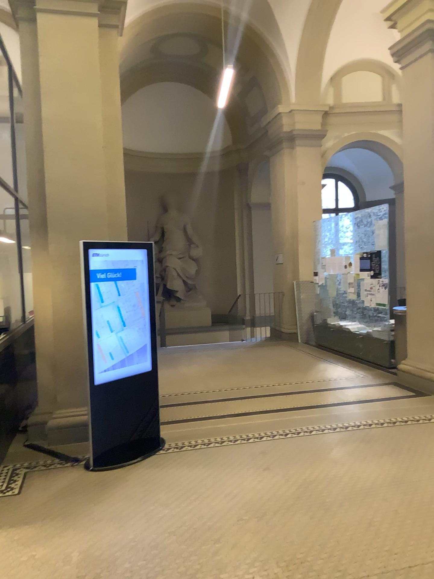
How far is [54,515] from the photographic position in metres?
3.08

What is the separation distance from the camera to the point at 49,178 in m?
4.39

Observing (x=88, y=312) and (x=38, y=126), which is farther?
(x=38, y=126)

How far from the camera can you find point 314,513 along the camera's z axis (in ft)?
9.79

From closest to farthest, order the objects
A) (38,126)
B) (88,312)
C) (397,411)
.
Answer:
(88,312) → (38,126) → (397,411)

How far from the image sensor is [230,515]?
2.99 meters

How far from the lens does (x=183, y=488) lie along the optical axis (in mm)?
3385

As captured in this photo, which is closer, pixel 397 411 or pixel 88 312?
pixel 88 312

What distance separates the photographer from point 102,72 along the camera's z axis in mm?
4523

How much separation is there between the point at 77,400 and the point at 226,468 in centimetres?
164

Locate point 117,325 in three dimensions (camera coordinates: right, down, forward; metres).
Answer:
(-0.84, 0.36, 4.09)

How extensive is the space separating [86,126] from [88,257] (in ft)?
4.68

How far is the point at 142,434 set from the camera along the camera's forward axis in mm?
4129

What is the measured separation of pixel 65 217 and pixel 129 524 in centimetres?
270

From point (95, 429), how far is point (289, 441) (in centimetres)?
169

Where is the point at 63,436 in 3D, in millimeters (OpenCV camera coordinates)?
(-1390, 1395, 4352)

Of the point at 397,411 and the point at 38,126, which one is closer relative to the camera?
the point at 38,126

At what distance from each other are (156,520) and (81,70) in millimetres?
3848

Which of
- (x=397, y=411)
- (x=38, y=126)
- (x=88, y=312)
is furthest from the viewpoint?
(x=397, y=411)

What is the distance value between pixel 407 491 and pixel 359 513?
0.48 meters

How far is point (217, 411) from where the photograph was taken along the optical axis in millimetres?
4988

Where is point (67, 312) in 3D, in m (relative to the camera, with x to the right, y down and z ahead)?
(-1.36, 0.27, 4.40)

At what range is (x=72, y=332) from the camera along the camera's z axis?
4.43m
